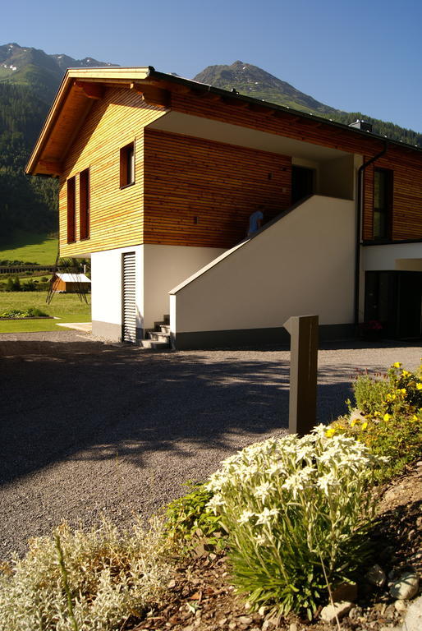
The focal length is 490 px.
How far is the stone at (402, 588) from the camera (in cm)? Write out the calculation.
Edge pixels: (389, 586), (419, 586)
True size ≈ 13.3 cm
Size in pixels = 419 - 389 = 30 px
Depth = focal length · true size / size in pixels = 490 · 13.3 / 30 = 217.2 cm
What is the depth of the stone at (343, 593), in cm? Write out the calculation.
Edge pixels: (332, 592), (357, 592)
True size ≈ 11.4 cm
Size in pixels = 357 - 332 = 25 px
Depth = focal length · true size / size in pixels = 490 · 11.4 / 25 = 223.4 cm
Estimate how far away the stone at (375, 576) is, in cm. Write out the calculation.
Edge pixels: (366, 572), (385, 582)
True size ≈ 10.0 cm
Size in pixels = √((385 - 366)² + (582 - 572)²) = 21 px
Depth = focal length · true size / size in pixels = 490 · 10.0 / 21 = 233.3 cm
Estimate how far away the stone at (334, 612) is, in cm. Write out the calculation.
Edge pixels: (320, 619), (351, 603)
True size ≈ 15.3 cm
Size in pixels = √((351 - 320)² + (619 - 603)²) = 35 px
Depth = focal length · true size / size in pixels = 490 · 15.3 / 35 = 214.2 cm
